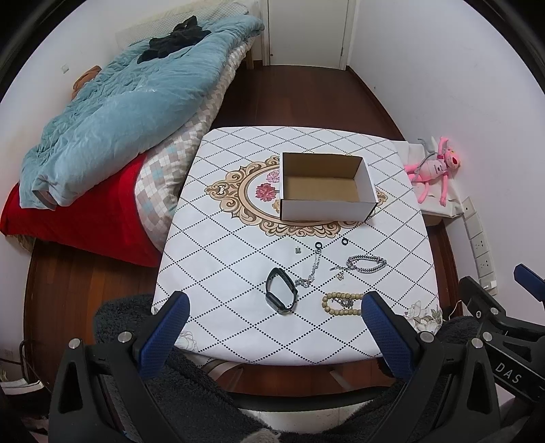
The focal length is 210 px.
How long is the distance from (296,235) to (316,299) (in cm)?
12.7

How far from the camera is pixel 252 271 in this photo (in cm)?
36.6

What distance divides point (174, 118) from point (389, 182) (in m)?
0.597

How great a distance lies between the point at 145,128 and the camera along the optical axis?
15.78 inches

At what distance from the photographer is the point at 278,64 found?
1785 mm

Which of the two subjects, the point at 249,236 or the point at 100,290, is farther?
the point at 100,290

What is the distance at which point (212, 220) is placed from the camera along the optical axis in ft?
1.351

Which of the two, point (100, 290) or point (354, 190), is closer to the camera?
point (354, 190)

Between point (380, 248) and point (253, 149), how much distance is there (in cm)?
38.0

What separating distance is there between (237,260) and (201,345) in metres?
0.169

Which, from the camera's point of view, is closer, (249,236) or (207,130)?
(249,236)

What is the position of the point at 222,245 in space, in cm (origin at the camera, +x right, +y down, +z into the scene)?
(-9.7, 2.7, 38.8)

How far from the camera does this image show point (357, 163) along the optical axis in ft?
1.353

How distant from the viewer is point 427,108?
771 mm

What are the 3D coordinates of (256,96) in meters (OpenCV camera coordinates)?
(-0.143, -1.077, 1.423)

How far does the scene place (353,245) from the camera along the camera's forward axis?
386 mm

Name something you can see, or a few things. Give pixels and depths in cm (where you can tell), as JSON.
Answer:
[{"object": "wooden bead bracelet", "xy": [340, 303]}, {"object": "thick silver bracelet", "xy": [367, 263]}, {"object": "table", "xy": [238, 324], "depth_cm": 32.5}, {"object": "thin silver chain", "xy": [311, 270]}, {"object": "black wristband", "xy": [281, 295], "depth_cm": 34.7}, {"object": "blue quilt", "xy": [119, 112], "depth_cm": 36.2}]

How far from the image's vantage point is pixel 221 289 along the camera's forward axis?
35.2 cm
